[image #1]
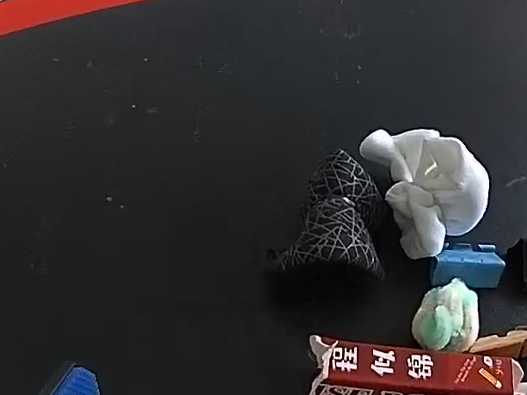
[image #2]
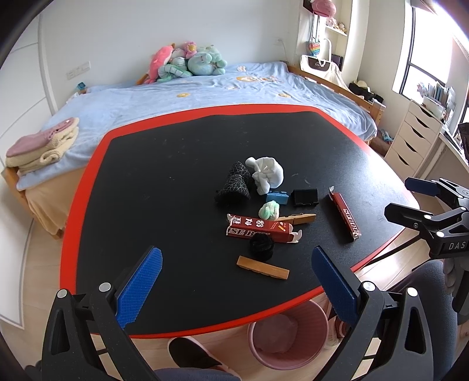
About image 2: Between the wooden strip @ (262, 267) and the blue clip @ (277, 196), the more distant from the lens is the blue clip.
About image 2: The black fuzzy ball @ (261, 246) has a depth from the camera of 19.5cm.
